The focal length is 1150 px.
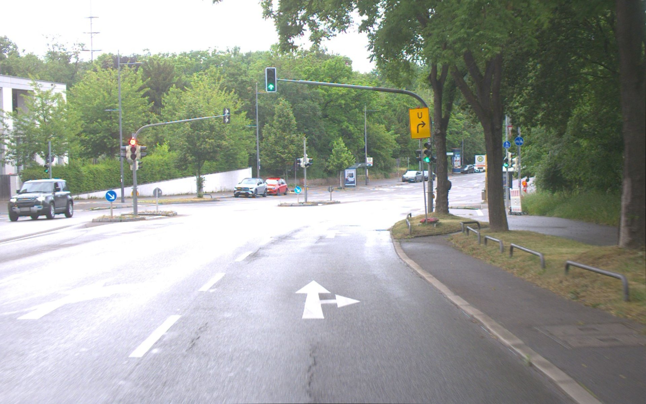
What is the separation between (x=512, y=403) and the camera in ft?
26.5

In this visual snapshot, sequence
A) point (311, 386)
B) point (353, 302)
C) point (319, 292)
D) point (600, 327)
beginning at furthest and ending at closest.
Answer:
point (319, 292), point (353, 302), point (600, 327), point (311, 386)

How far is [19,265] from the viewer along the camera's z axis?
70.6 feet

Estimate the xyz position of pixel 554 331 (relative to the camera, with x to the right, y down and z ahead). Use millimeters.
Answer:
(2343, 1326, 11530)

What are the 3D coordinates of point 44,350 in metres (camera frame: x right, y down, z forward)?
(-2.58, 1.42, 10.78)

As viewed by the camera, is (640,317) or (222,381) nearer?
(222,381)

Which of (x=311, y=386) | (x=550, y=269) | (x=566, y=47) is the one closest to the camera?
(x=311, y=386)

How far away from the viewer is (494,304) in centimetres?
1438

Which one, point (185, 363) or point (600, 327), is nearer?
point (185, 363)

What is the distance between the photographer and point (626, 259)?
16.1m

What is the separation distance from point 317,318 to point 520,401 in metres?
5.23

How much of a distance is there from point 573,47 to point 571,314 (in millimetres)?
20741

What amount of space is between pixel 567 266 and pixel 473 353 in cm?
727

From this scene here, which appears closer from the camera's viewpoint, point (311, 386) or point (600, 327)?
point (311, 386)

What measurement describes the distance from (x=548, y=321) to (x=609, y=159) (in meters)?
27.4

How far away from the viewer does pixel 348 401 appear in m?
8.17

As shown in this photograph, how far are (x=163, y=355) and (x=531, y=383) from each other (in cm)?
341

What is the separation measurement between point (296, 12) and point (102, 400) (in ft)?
78.0

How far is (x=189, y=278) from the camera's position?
18.6 m

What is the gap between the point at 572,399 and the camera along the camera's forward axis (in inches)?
320

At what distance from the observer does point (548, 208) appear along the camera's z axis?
145ft

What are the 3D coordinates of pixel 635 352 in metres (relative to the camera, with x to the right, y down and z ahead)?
(2.72, 1.33, 9.98)

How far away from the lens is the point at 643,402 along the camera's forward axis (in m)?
7.92
